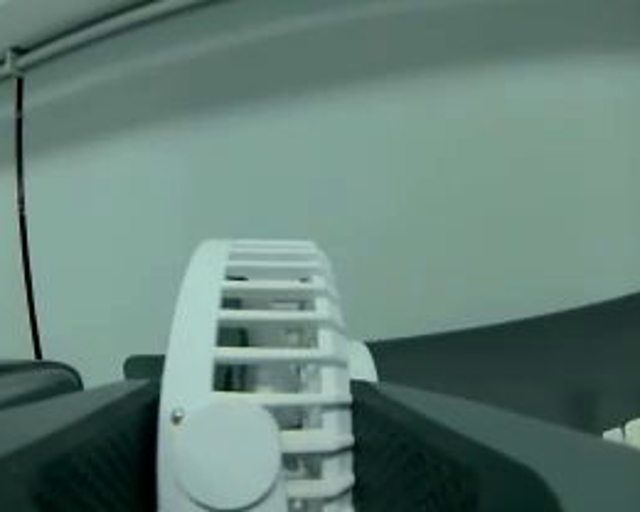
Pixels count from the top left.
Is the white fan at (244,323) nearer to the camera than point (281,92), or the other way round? the white fan at (244,323)
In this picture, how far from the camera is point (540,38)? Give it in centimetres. 67.7 cm
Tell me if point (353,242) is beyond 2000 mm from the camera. no
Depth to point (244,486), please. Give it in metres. 0.072 m
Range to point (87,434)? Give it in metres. 0.060 m
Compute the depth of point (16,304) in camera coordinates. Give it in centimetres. 83.9 cm
